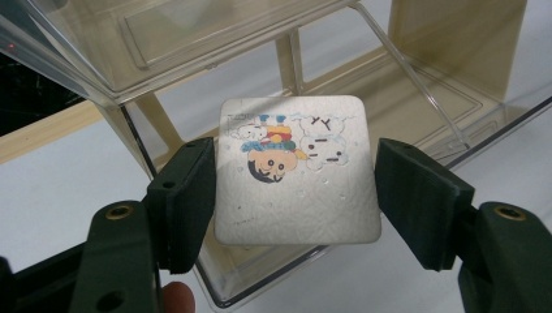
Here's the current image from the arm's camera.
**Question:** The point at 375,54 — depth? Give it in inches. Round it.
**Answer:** 12 in

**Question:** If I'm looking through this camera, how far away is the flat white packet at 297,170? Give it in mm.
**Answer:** 92 mm

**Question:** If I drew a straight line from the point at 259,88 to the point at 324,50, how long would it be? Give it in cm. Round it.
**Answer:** 10 cm

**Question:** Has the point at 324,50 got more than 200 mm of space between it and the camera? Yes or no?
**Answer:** yes

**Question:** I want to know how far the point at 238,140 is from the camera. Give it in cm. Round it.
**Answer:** 10 cm

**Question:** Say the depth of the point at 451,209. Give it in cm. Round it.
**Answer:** 7 cm

